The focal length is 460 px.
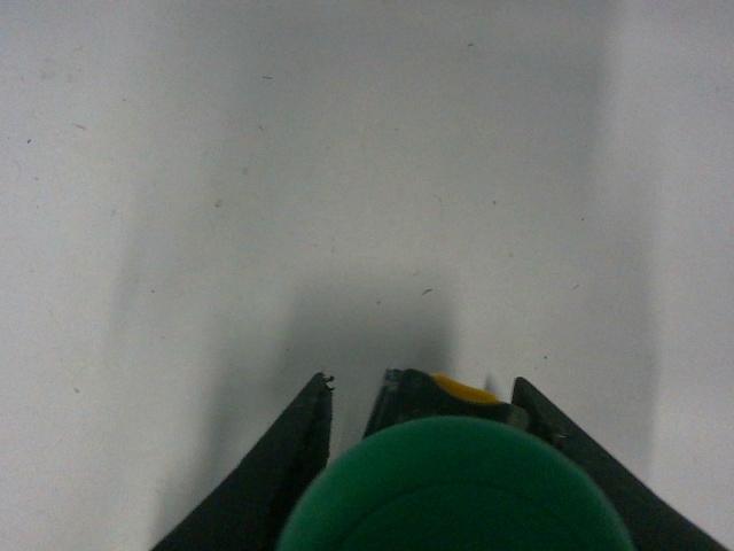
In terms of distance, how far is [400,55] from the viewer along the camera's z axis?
0.133 m

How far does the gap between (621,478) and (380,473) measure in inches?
1.50

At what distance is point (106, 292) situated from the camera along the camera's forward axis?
4.85 inches

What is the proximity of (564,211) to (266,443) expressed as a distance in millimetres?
97

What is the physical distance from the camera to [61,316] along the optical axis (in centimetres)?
12.2

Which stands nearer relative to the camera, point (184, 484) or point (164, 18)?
point (184, 484)

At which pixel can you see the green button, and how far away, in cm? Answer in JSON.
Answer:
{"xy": [454, 487], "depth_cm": 6.0}

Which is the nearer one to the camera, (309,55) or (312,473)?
(312,473)

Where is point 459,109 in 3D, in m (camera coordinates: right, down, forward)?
(0.024, -0.050, 0.131)

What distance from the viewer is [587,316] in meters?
0.120

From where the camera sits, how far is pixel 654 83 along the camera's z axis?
131mm

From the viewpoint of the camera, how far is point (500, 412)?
0.085 m

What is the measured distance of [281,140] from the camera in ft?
0.426

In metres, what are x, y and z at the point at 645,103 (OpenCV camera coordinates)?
(0.077, -0.052, 0.130)

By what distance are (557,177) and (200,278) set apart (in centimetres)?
10.2

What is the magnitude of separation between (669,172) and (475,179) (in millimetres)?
54

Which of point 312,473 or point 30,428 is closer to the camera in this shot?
point 312,473

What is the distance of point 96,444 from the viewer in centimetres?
11.7
